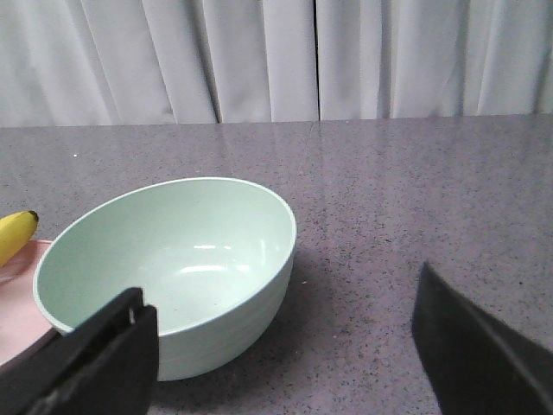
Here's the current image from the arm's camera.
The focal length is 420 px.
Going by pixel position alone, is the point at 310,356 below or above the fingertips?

below

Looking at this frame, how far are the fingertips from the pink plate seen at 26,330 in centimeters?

approximately 37.1 cm

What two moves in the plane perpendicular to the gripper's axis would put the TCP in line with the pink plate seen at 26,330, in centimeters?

left: 23.1 cm, then down: 18.1 cm

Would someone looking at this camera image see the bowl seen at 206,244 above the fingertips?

yes

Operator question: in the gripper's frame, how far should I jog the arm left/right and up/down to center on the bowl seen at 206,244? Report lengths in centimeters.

left: 7.4 cm, then down: 12.6 cm

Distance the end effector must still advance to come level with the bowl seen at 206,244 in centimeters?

approximately 29.1 cm

